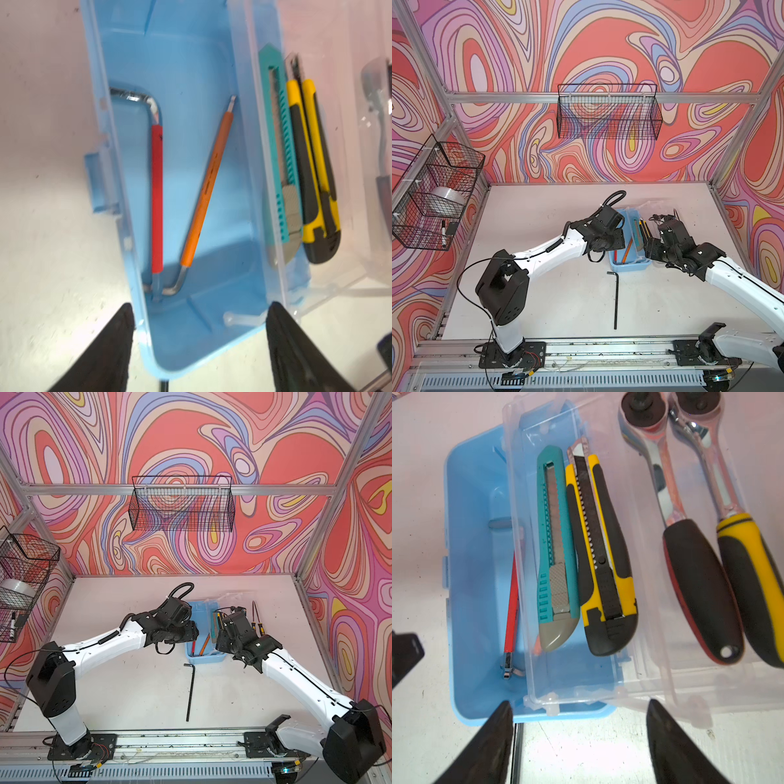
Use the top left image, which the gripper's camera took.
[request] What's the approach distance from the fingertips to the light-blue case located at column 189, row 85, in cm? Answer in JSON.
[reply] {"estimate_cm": 19}
